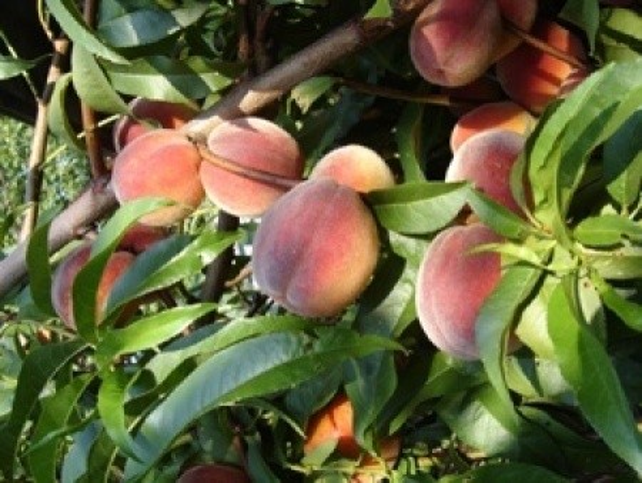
Estimate the distance from the camera to the green leaf @ (502, 322). Answer in metres. A rough figure will do. 0.76
What's the distance to the spot at pixel (609, 263) from the camera position? Answer in metres. A rough figure will do. 0.78
What's the camera's distance to the peach @ (316, 249)? Answer in metres. A rough figure will do. 0.86
Give the 3D distance separating the thin twig @ (40, 142) and the peach @ (316, 249). Answer in metres. A rough figure will do. 0.32
Guess how far the thin twig @ (40, 142) is from the lens. Answer in metres. A rough figure will do. 1.11
Work out how far the spot at pixel (240, 377) is from the camera's viewpoint. Answer in metres. A rough figure will do. 0.82
Camera-to-spot at pixel (552, 59) range? Answer in metres. A rough figure will do. 0.92
Find the distance between the spot at pixel (641, 169) and the camera. Answer in metres. A rough figure will do. 0.79
